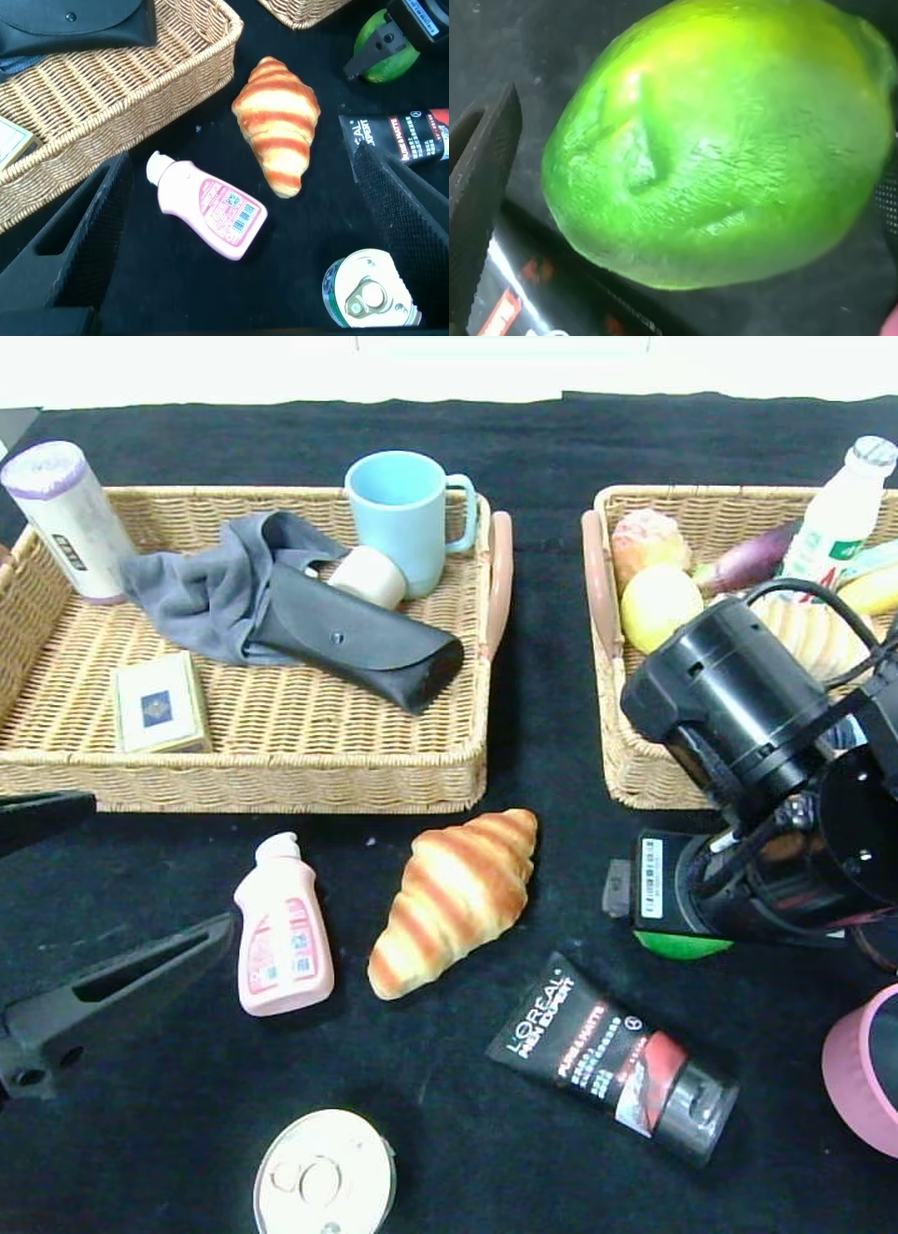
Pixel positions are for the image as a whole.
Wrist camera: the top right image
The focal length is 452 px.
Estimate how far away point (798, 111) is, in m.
0.074
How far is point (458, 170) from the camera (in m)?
0.093
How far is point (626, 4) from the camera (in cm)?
12.3
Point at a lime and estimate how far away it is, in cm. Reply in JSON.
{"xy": [722, 137], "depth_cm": 7.5}
